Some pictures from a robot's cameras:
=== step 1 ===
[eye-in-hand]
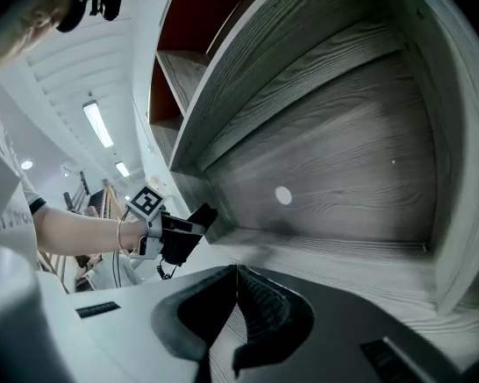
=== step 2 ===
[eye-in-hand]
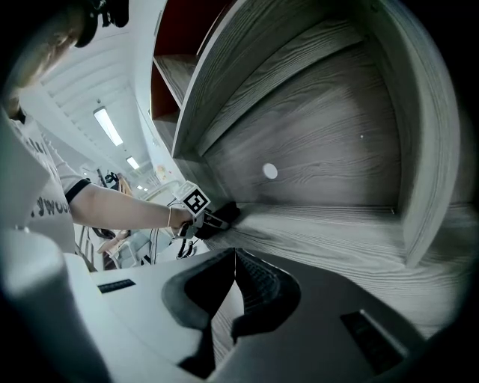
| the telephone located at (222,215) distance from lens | 39 centimeters |
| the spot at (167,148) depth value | 43 centimeters |
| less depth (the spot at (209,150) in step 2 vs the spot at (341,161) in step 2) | The spot at (341,161) in step 2 |
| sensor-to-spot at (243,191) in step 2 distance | 46 centimeters |
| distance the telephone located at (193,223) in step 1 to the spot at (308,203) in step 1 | 27 centimeters |
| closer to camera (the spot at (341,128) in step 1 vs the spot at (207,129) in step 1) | The spot at (341,128) in step 1 |
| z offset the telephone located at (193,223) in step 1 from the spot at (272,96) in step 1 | 10 centimeters |
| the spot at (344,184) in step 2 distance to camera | 18 centimeters |
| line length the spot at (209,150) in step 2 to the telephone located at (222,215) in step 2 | 28 centimeters |
